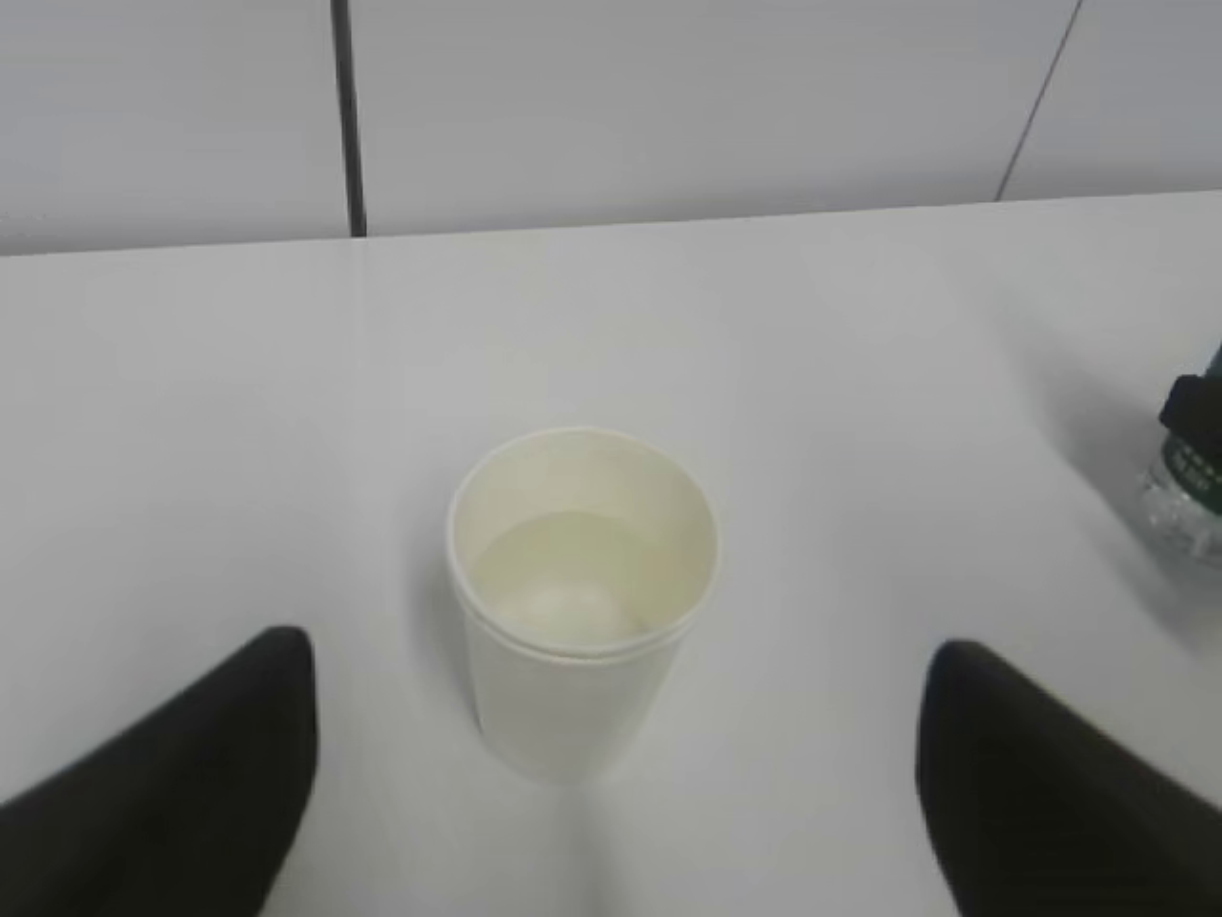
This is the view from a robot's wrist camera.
how wide would u say the cup at pixel x=579, y=533 is
Use millimetres. Reply in plain English. Answer: To fit around the cup at pixel x=579, y=533, the fingers should spread 62mm.
Which object, the cup at pixel x=579, y=533 or the bottle, has more distance to the camera? Reply in plain English. Answer: From the camera's viewpoint, the farther of the cup at pixel x=579, y=533 and the bottle is the bottle.
